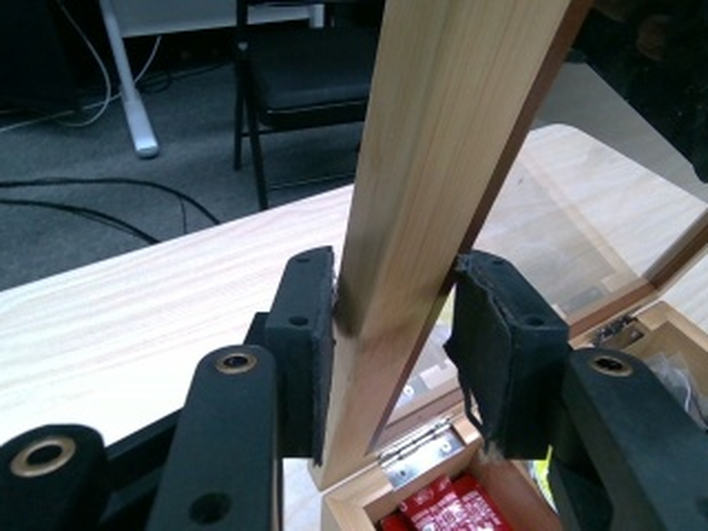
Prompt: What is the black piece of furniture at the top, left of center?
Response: It is a black chair.

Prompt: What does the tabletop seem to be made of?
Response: Light wood or wood laminate

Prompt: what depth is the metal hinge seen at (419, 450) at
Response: 209 millimetres.

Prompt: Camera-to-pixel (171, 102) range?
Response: 1840 millimetres.

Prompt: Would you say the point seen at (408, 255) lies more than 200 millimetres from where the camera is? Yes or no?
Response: No.

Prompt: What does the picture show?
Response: A black robotic gripper is around the edge of an open, clear-paned lid on a wooden box holding small packets, on a light table.

